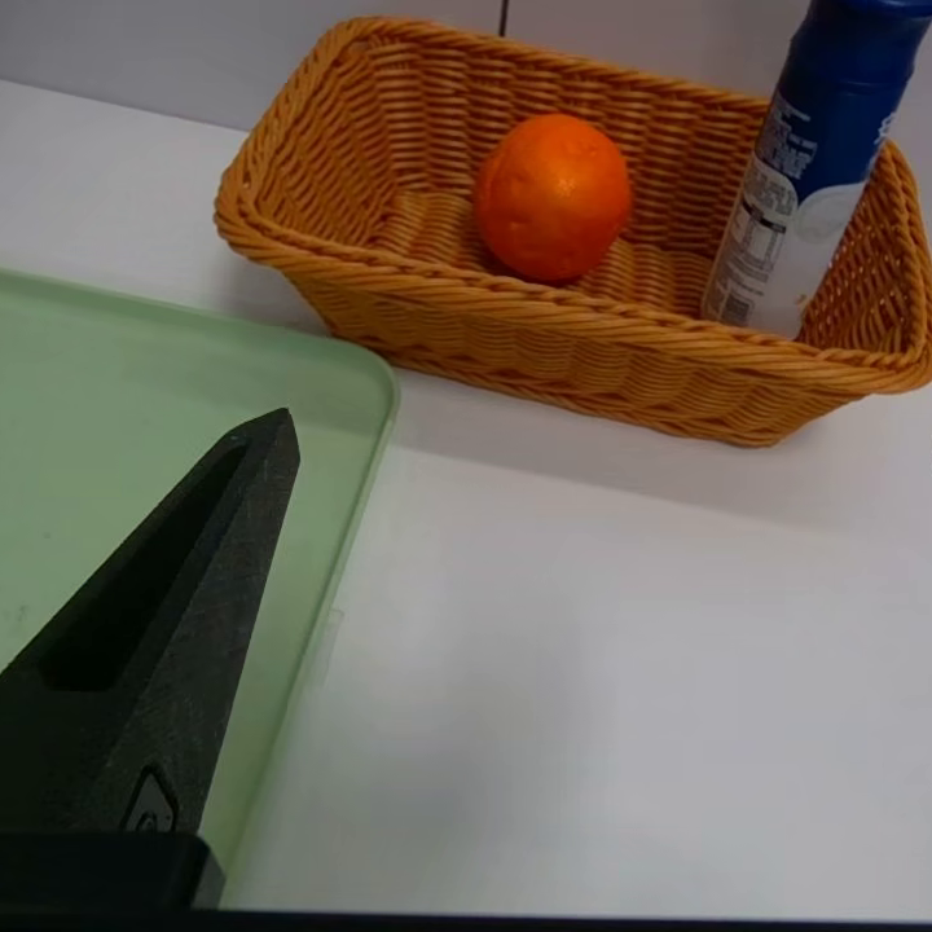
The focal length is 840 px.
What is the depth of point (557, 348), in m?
0.347
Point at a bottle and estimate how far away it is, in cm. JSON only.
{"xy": [849, 66], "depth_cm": 29.7}
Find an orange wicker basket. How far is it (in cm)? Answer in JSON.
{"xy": [343, 209], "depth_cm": 41.1}
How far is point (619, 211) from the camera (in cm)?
39.7
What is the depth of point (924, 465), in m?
0.409
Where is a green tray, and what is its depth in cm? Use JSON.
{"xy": [14, 399], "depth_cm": 35.4}
